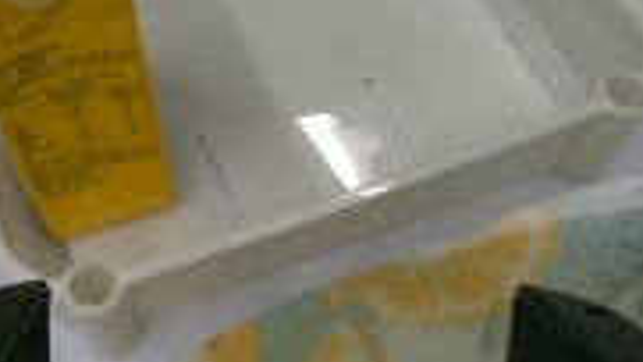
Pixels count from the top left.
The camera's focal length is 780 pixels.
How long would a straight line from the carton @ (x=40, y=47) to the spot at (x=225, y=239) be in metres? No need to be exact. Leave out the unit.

0.07

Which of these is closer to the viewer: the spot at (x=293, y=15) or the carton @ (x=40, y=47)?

carton @ (x=40, y=47)

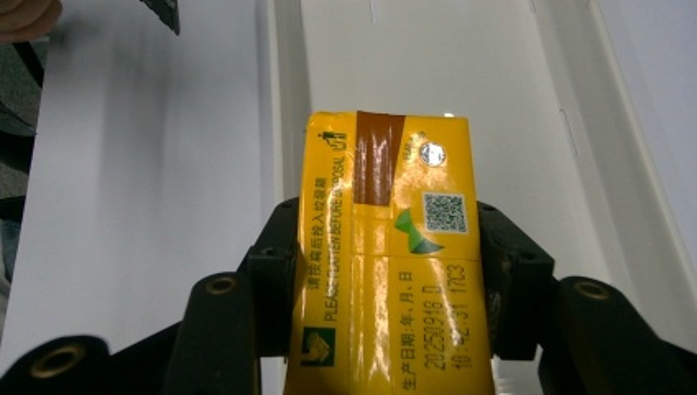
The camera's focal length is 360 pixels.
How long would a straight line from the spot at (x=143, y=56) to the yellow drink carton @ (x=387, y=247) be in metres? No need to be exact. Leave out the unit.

0.26

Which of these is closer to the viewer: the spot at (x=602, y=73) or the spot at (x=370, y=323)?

spot at (x=370, y=323)

